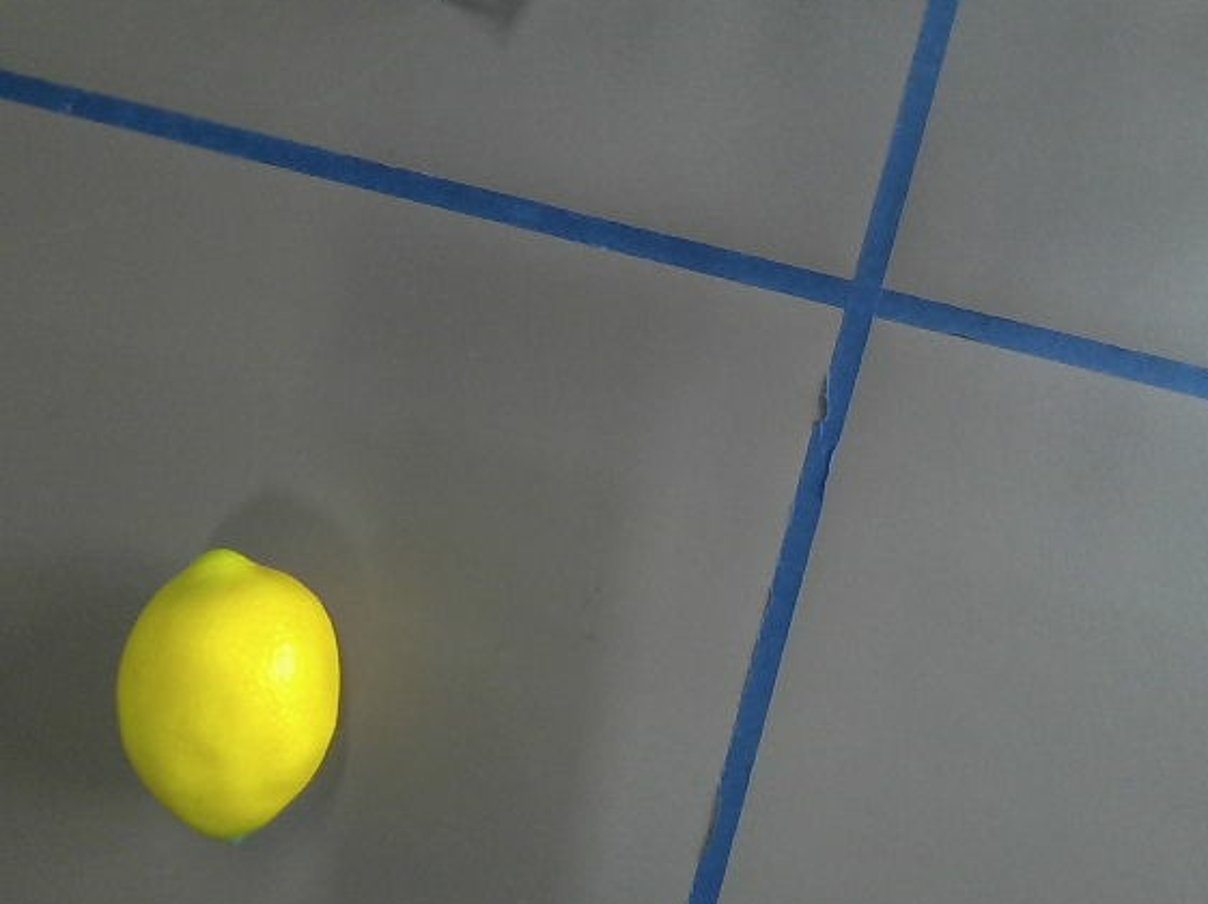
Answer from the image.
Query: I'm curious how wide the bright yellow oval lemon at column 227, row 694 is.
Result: My estimate is 7.4 cm.
